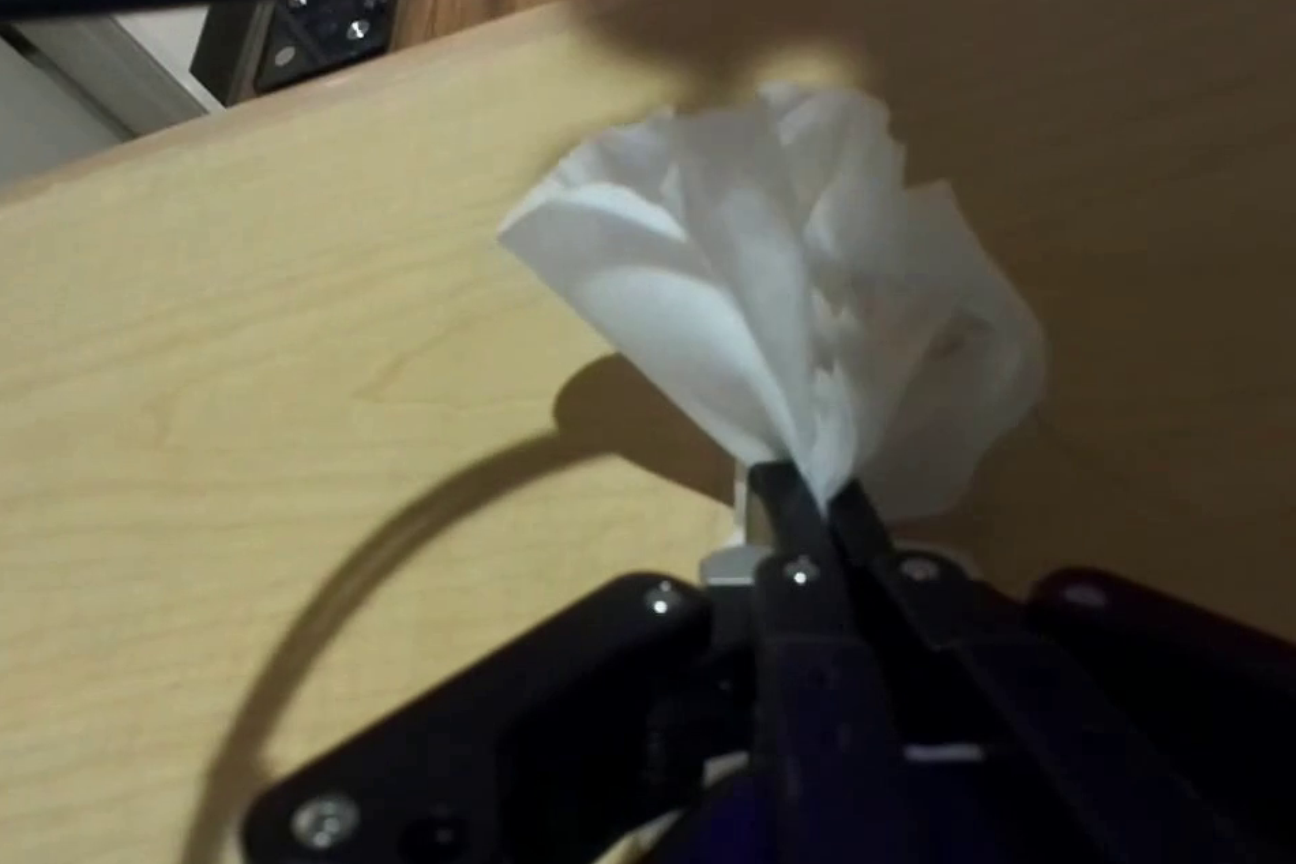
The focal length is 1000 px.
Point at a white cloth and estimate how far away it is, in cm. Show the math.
Position in the image: (761, 277)
Endpoints: (636, 123), (990, 449)
Span in the image = sqrt((990 - 636)**2 + (449 - 123)**2) = 481 px
Real span ~ 7.7 cm
Distance = focal length * real span / span in the image = 1000 * 7.7 / 481 = 16.0 cm
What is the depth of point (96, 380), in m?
0.280
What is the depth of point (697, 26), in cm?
25.2
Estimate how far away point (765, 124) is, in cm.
16.0
